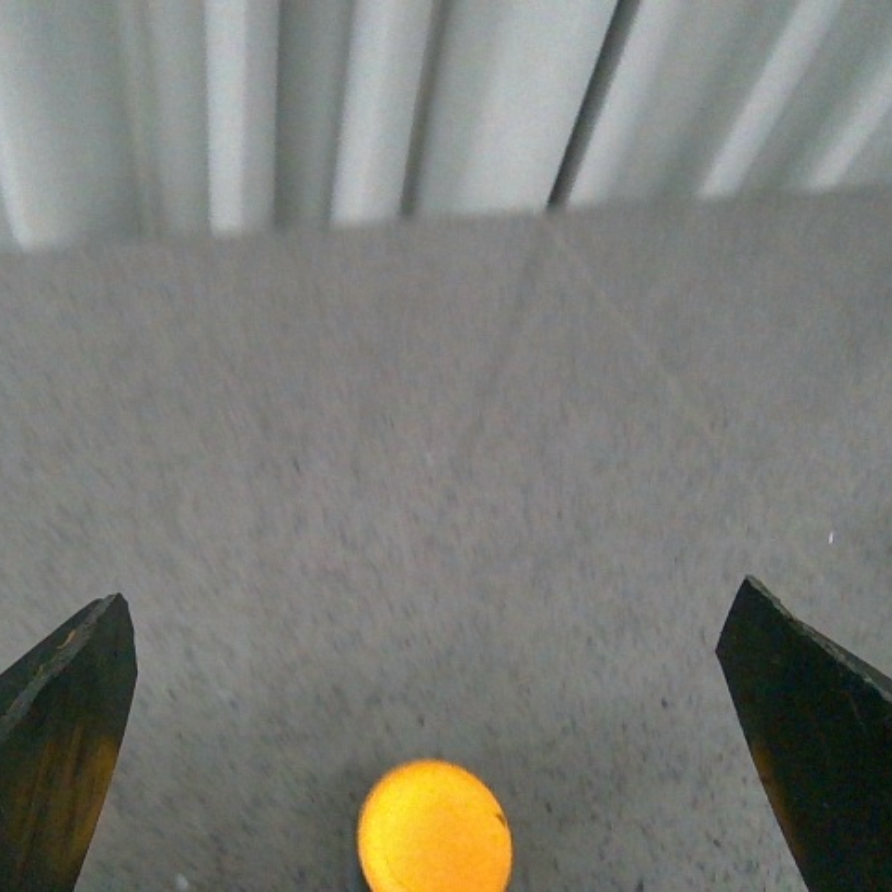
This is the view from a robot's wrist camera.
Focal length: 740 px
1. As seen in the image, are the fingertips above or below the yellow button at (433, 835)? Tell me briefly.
In the image, the fingertips are above the yellow button at (433, 835).
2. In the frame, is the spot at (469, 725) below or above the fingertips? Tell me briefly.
In the frame, the spot at (469, 725) is below the fingertips.
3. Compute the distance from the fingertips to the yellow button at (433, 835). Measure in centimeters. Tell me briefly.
Distance is 10 cm.
